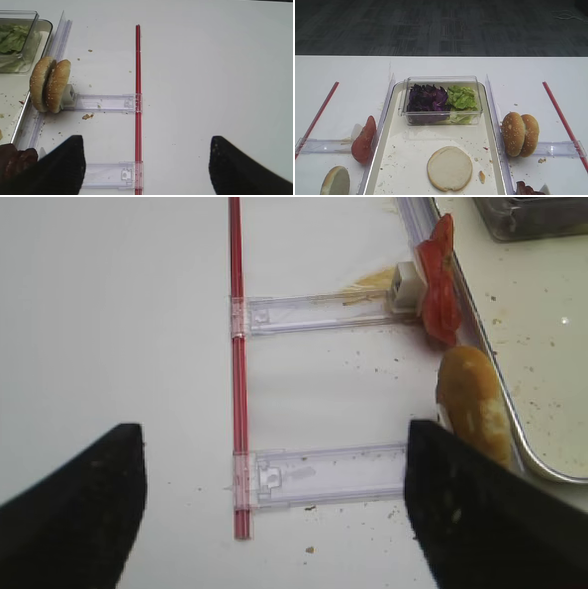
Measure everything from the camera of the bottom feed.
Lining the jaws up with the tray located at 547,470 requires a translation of 0.169 meters to the right and 0.112 meters down.
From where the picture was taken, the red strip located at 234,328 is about 0.402 meters away.
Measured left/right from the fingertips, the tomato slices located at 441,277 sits 0.123 meters to the right.
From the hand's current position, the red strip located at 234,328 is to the left.
